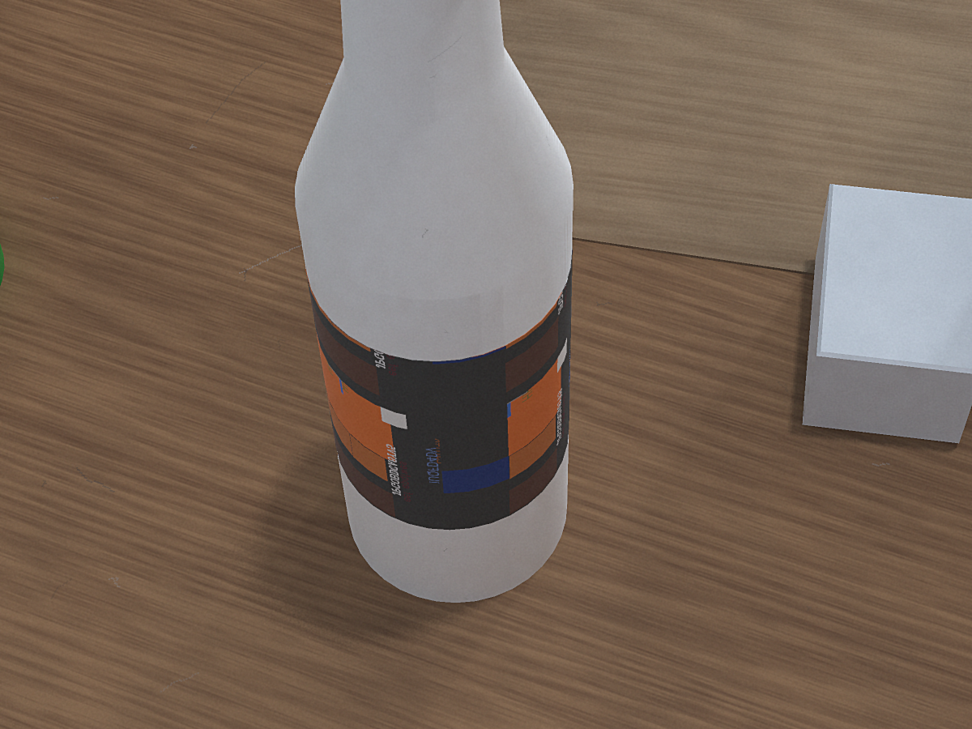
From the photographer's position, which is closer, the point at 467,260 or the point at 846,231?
the point at 467,260

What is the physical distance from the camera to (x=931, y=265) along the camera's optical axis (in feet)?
1.74

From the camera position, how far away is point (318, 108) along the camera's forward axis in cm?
61.6

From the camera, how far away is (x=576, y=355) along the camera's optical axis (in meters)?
0.56

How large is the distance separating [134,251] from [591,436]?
151 millimetres

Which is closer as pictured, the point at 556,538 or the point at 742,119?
the point at 556,538

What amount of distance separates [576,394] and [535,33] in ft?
0.45

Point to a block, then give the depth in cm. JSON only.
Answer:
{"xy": [892, 315], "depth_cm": 52.1}

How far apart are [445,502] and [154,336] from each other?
0.14m

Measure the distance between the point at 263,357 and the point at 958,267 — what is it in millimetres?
197

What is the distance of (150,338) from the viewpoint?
0.57m

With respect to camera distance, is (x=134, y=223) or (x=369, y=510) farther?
(x=134, y=223)

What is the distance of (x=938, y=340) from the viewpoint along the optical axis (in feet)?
1.70

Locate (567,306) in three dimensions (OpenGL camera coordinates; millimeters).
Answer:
(18, 13, -444)

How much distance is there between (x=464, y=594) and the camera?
515mm

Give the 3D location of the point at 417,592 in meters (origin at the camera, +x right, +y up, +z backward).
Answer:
(-0.018, -0.060, -0.518)

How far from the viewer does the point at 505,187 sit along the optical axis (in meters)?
0.40

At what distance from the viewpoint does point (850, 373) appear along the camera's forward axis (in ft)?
1.71
